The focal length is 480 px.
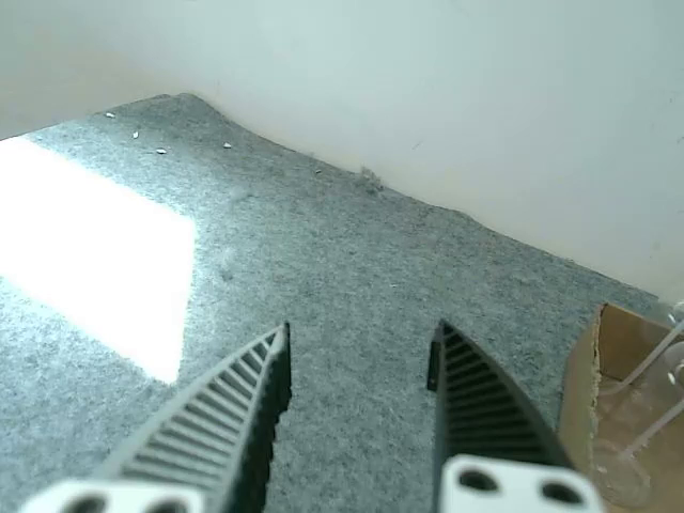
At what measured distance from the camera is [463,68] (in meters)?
0.43

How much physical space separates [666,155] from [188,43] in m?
0.50

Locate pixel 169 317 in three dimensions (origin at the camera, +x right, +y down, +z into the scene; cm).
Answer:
(-11.2, 3.9, 31.5)

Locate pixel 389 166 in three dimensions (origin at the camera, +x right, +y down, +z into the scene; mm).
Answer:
(51, -98, 511)

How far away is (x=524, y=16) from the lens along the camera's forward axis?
39.3 cm

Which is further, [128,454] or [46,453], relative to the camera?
[46,453]

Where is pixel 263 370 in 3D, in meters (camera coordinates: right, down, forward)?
(-0.017, 0.025, 0.107)

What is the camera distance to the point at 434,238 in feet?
1.47

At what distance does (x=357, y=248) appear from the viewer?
0.42m

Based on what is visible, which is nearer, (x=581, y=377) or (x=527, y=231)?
(x=581, y=377)

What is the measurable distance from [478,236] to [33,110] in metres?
0.70

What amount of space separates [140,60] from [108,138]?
0.17 meters

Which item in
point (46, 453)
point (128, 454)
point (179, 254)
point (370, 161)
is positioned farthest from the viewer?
point (370, 161)

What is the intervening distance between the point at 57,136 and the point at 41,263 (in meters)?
0.21

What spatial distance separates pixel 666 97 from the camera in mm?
376

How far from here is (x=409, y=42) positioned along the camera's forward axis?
443 mm

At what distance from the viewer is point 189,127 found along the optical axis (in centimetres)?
54.2

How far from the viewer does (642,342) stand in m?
0.32

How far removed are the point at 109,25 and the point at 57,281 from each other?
420 mm

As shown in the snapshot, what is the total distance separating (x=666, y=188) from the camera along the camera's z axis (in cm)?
40.7

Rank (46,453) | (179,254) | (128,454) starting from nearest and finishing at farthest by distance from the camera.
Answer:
1. (128,454)
2. (46,453)
3. (179,254)

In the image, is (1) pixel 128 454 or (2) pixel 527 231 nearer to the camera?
(1) pixel 128 454

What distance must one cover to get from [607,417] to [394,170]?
0.30 m
